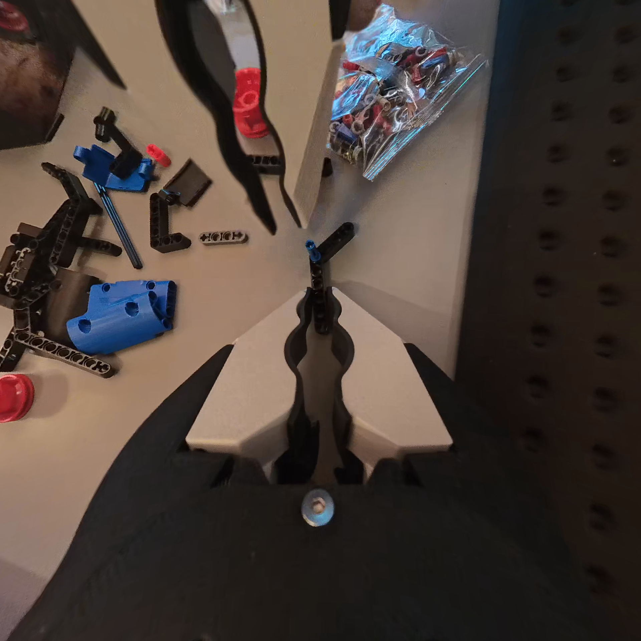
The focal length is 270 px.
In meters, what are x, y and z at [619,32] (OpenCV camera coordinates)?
(0.145, -0.139, 0.130)

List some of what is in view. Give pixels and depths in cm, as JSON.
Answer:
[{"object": "dark perforated board", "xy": [572, 312], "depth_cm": 11.5}, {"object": "bent black beam", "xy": [319, 308], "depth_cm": 14.8}, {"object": "blue panel", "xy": [121, 315], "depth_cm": 15.6}, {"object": "blue pin", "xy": [312, 250], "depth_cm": 13.7}, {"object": "parts bag", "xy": [399, 104], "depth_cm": 15.9}, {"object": "thin grey beam", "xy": [223, 237], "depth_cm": 16.8}]

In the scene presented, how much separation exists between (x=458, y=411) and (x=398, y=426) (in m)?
0.02

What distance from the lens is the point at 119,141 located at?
18.5 cm

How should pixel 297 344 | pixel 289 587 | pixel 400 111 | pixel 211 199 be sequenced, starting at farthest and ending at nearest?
pixel 211 199, pixel 400 111, pixel 297 344, pixel 289 587

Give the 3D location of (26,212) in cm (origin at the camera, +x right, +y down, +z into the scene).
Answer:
(-22.3, -8.2, 20.4)

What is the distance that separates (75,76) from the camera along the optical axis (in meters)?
0.22

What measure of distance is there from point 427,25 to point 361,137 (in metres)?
0.09

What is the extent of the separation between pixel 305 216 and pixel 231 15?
0.21 metres

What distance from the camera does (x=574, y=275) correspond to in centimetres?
11.7

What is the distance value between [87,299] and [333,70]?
19.3cm

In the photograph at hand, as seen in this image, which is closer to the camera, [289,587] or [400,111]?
[289,587]

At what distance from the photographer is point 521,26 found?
0.473ft

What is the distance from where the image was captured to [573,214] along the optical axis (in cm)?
12.1

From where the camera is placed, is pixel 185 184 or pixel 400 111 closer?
pixel 400 111

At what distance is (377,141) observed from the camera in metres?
0.16

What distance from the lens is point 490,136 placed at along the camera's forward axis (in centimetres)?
14.6

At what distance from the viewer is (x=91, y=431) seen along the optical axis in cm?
16.6
